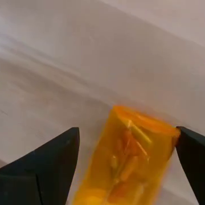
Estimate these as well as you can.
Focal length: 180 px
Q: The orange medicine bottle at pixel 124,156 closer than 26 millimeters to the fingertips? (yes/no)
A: yes
